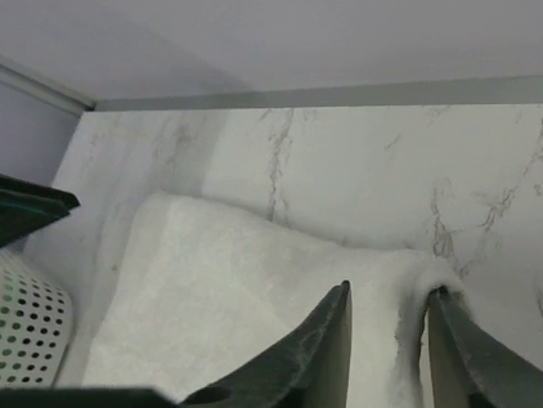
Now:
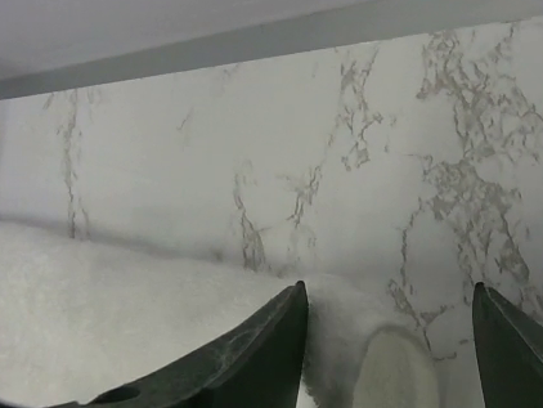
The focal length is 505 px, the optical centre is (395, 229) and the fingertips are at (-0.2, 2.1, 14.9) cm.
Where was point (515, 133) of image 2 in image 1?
out of view
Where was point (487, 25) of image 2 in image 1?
out of view
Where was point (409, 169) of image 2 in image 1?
out of view
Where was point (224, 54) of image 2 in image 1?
[434, 97]
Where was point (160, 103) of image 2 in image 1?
[371, 127]
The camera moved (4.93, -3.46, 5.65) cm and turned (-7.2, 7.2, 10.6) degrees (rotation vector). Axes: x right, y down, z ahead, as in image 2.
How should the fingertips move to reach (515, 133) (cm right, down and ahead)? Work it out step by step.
Match in image 1: out of view, so can't triangulate
Depth by eye ≈ 15.5 cm
Right of the camera = (x - centre x) × depth / focal length = (515 - 395) × 15.5 / 505 = 3.7 cm
Down from the camera = (y - centre y) × depth / focal length = (133 - 229) × 15.5 / 505 = -2.9 cm
From the fingertips = (right, down, depth) - fingertips = (3.7, -2.9, 15.5) - (-0.2, 2.1, 14.9) = (3.9, -5.0, 0.6) cm
Between the fingers? no
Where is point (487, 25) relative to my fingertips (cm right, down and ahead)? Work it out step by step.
Match in image 1: out of view, so can't triangulate
Depth by eye ≈ 16.4 cm
Right of the camera = (x - centre x) × depth / focal length = (487 - 395) × 16.4 / 505 = 3.0 cm
Down from the camera = (y - centre y) × depth / focal length = (25 - 229) × 16.4 / 505 = -6.6 cm
From the fingertips = (right, down, depth) - fingertips = (3.0, -6.6, 16.4) - (-0.2, 2.1, 14.9) = (3.2, -8.7, 1.5) cm
Between the fingers? no
